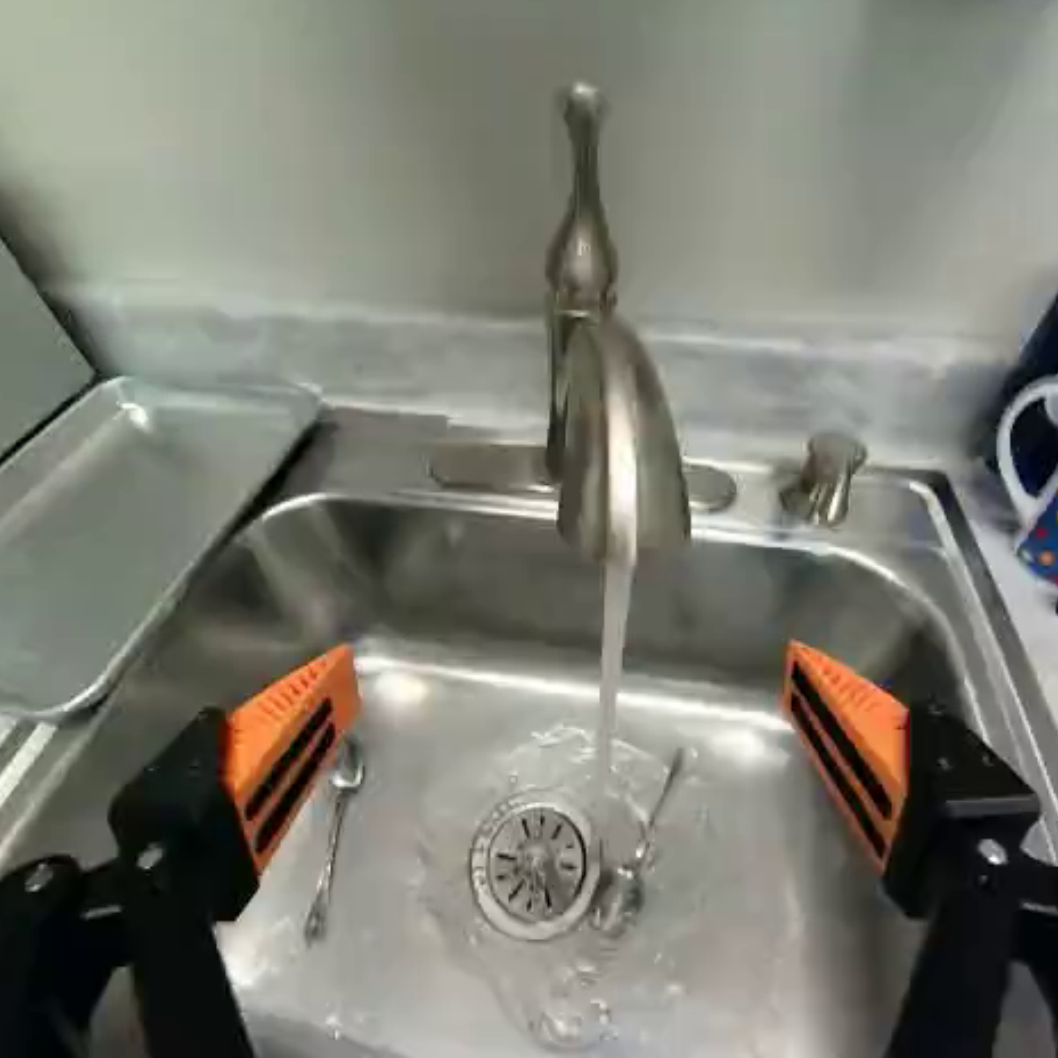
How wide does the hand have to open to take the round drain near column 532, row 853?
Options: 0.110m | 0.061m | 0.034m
0.110m
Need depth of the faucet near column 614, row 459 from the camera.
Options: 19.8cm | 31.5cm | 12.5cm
19.8cm
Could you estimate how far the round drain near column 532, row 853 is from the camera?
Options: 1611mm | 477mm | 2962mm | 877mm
477mm
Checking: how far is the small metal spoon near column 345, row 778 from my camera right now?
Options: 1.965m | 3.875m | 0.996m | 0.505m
0.505m
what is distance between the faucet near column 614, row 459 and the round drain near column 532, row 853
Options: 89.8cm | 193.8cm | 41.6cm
41.6cm
